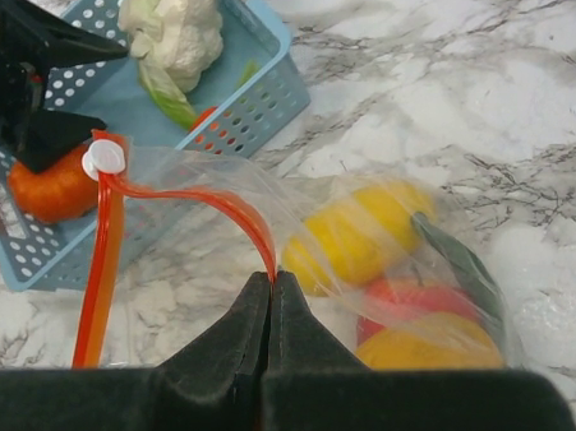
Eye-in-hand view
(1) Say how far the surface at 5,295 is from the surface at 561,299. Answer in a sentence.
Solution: Measured in 3D, the distance from the surface at 5,295 to the surface at 561,299 is 502 mm.
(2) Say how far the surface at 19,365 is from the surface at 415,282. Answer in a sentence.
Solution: Measured in 3D, the distance from the surface at 19,365 to the surface at 415,282 is 385 mm.
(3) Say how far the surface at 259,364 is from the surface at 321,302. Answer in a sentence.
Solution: Measured in 3D, the distance from the surface at 259,364 to the surface at 321,302 is 266 mm.
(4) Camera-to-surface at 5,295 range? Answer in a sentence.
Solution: The distance from the camera to the surface at 5,295 is 508 mm.
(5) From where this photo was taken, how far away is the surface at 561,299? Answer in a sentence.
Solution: The camera depth at the surface at 561,299 is 330 mm.
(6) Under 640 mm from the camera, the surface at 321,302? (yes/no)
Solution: yes
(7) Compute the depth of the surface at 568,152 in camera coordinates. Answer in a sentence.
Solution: The surface at 568,152 is at a depth of 353 mm.
